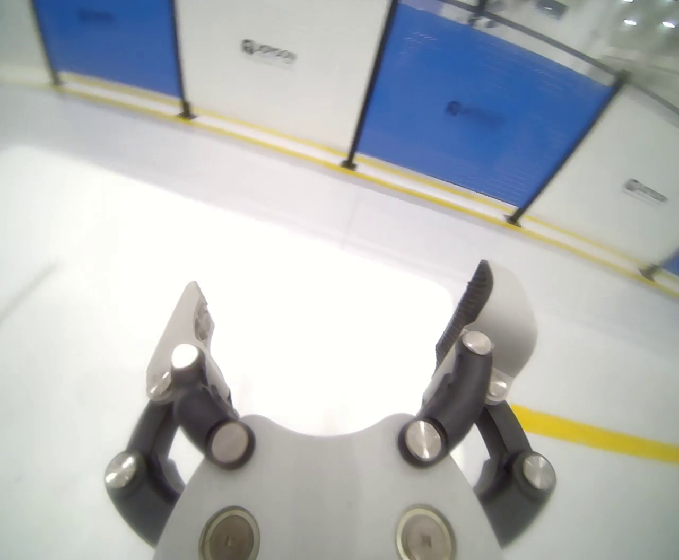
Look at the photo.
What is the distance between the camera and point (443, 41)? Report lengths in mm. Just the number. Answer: 1474
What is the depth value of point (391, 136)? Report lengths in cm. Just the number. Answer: 191.9
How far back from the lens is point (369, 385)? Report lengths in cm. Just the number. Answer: 32.7
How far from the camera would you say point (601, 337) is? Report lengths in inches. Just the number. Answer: 55.5
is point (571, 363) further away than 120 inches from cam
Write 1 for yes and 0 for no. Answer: 0
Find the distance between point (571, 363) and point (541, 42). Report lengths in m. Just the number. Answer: 1.835
